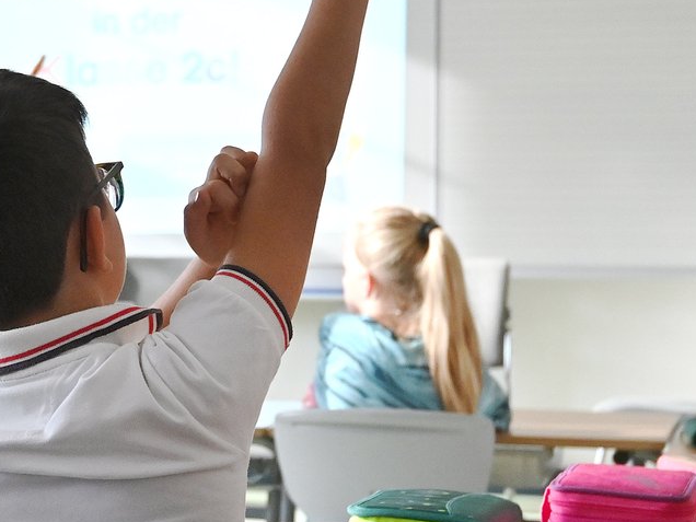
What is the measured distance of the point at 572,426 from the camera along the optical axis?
3.70 metres

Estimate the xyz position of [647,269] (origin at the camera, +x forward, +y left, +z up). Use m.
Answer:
(6.49, -1.01, -0.04)

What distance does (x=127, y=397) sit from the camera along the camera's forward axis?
4.22ft

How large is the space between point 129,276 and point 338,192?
144 centimetres

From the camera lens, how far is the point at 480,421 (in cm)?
304

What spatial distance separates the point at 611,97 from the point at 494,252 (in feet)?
2.14

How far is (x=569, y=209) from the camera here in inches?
258

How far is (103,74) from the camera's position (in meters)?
6.76

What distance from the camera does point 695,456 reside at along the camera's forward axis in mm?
3016

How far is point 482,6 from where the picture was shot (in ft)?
21.5

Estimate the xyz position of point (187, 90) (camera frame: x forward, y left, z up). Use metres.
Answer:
(6.73, 0.58, 0.62)

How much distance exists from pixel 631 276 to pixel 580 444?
306 cm

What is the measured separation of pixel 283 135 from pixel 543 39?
5257mm

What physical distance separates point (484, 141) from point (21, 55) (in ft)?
5.60

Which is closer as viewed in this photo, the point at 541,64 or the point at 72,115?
the point at 72,115

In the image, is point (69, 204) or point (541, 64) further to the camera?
point (541, 64)

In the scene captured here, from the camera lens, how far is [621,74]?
21.3 ft

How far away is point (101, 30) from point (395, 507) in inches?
194

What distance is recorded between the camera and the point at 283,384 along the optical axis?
7.05 meters

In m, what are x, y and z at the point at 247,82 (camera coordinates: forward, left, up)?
(6.71, 0.36, 0.64)
